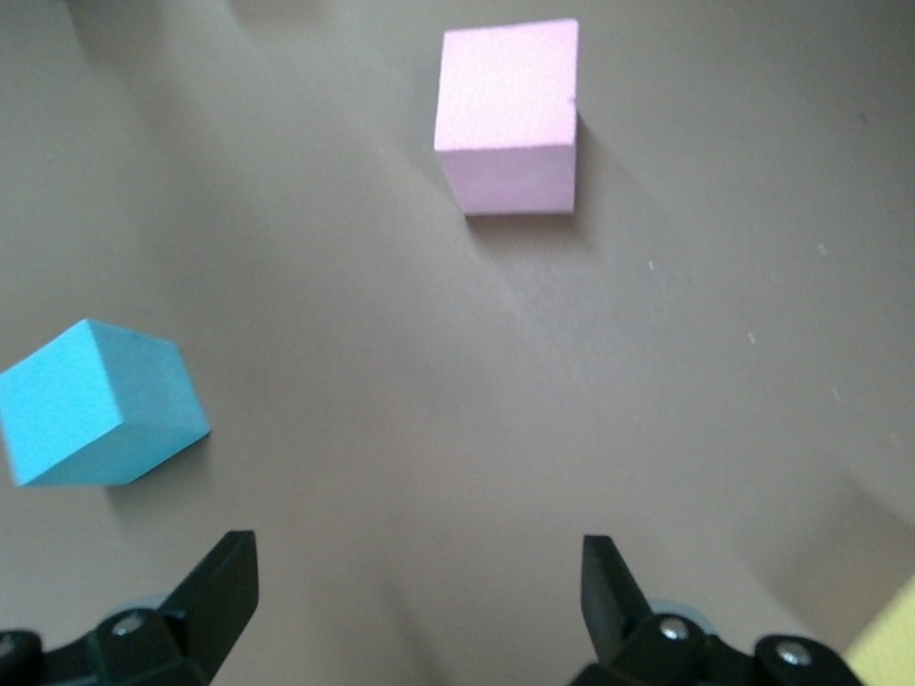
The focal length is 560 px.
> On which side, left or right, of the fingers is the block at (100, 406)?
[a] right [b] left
b
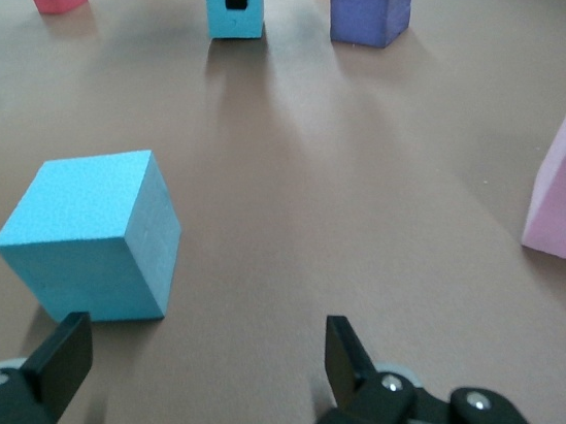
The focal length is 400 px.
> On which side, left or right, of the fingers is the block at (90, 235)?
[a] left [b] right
a
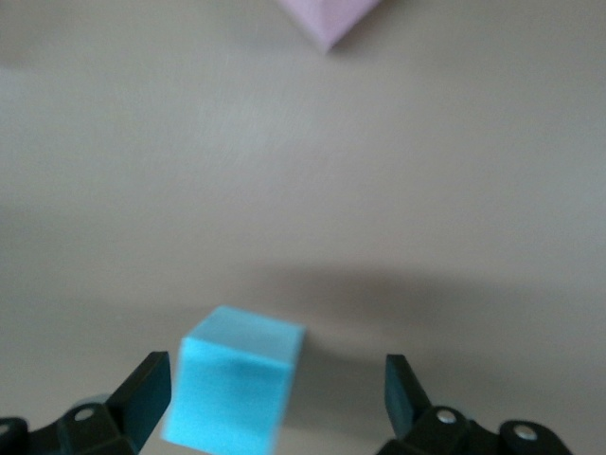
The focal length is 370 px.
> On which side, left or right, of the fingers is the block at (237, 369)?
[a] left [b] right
a
